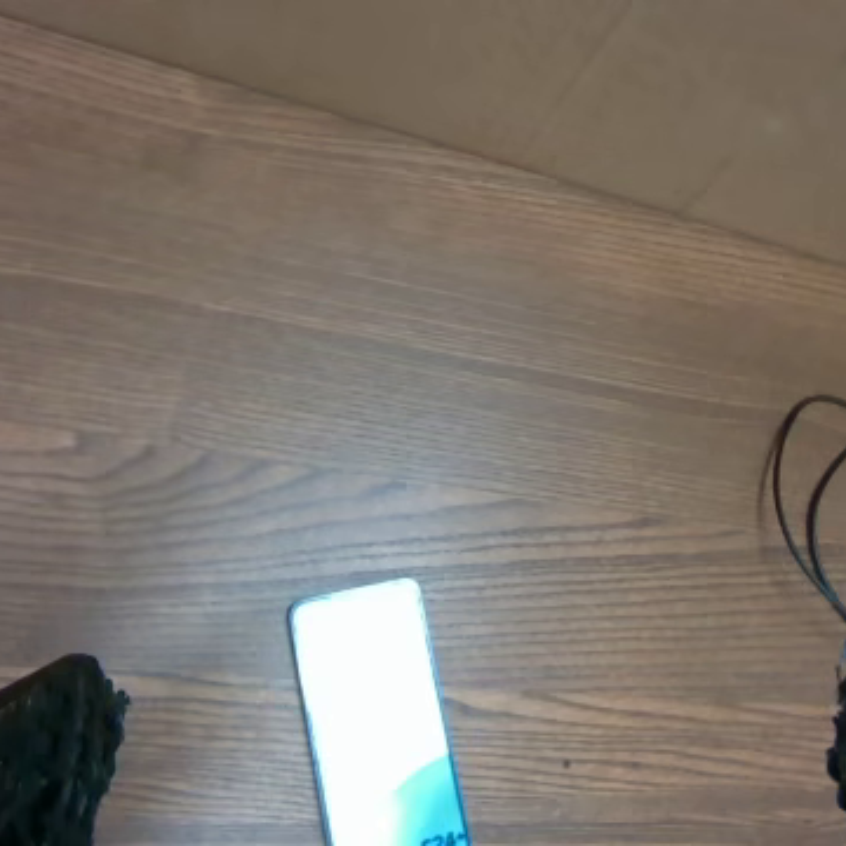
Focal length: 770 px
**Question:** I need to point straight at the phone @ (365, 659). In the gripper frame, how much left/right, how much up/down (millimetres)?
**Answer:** Left by 66 millimetres, then down by 235 millimetres

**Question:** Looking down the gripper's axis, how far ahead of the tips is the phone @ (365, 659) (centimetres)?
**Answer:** ~25.6 centimetres

